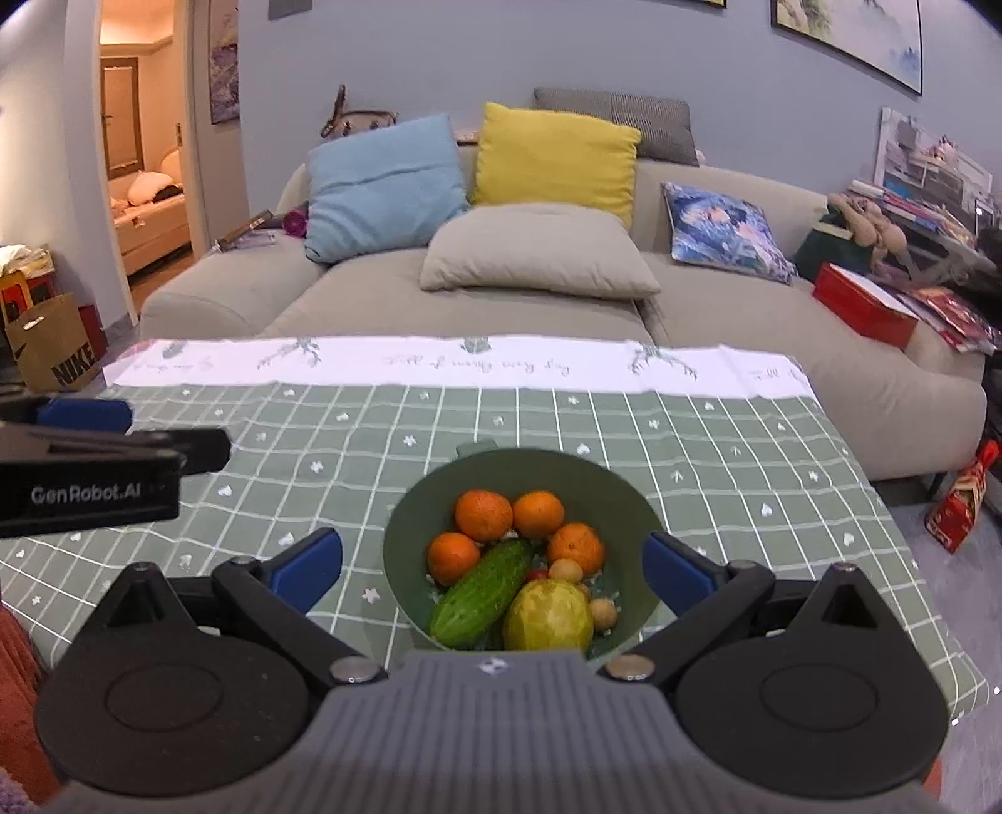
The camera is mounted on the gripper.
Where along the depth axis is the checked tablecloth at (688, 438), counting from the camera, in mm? About 520mm
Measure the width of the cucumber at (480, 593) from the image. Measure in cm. About 3.6cm
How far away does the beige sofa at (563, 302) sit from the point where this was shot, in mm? About 827mm
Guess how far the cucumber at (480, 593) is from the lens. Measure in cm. About 27.8cm
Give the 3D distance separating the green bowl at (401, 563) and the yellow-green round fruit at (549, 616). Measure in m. About 0.109m
